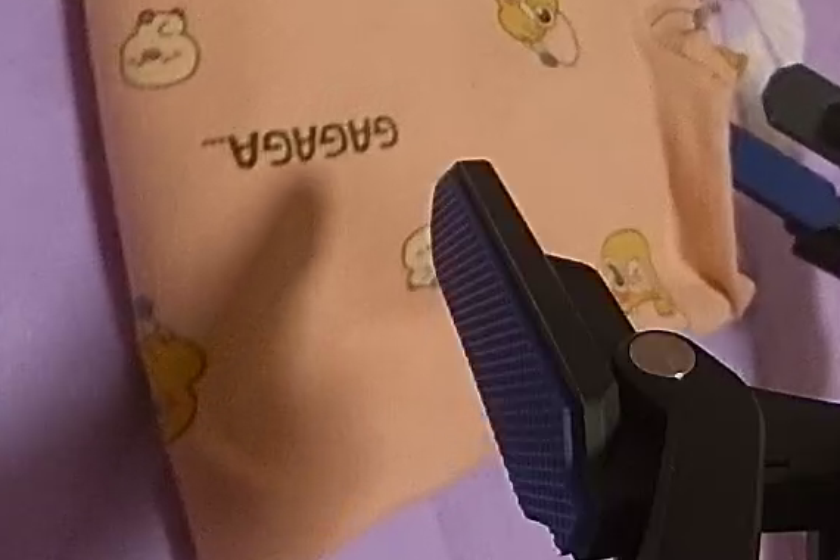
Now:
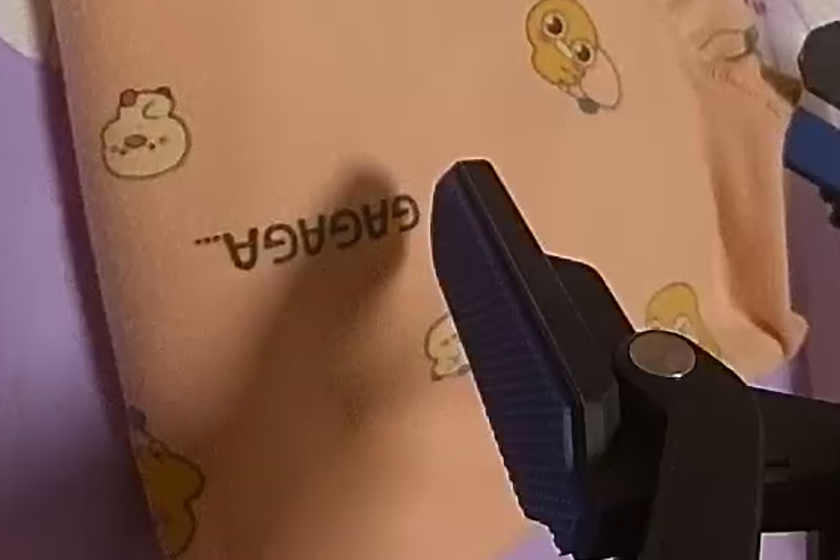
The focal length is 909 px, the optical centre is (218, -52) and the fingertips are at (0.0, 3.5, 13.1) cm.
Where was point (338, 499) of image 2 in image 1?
[324, 394]
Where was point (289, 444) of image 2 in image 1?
[281, 338]
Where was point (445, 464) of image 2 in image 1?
[420, 372]
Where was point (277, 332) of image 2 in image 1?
[273, 230]
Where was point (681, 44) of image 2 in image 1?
[636, 18]
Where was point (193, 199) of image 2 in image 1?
[202, 106]
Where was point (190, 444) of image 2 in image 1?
[194, 329]
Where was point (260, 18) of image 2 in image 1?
out of view
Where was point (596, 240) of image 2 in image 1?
[555, 181]
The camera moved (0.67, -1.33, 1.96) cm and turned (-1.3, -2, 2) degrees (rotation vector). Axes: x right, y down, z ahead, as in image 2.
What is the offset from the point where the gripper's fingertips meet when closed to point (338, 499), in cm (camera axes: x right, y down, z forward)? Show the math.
Match in image 1: (324, 394)
Lens distortion: too large to triangulate
Estimated depth ~ 11.4 cm
Right of the camera ~ 1.8 cm
Down from the camera ~ 8.0 cm
From the fingertips = (right, down, depth) - fingertips = (1.8, 8.0, 11.4) - (0.0, 3.5, 13.1) = (1.8, 4.5, -1.7) cm
Between the fingers? no
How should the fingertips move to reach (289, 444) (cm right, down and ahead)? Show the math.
Match in image 1: (281, 338)
Lens distortion: too large to triangulate
Estimated depth ~ 11.6 cm
Right of the camera ~ 1.0 cm
Down from the camera ~ 7.1 cm
From the fingertips = (right, down, depth) - fingertips = (1.0, 7.1, 11.6) - (0.0, 3.5, 13.1) = (1.0, 3.6, -1.5) cm
Between the fingers? no
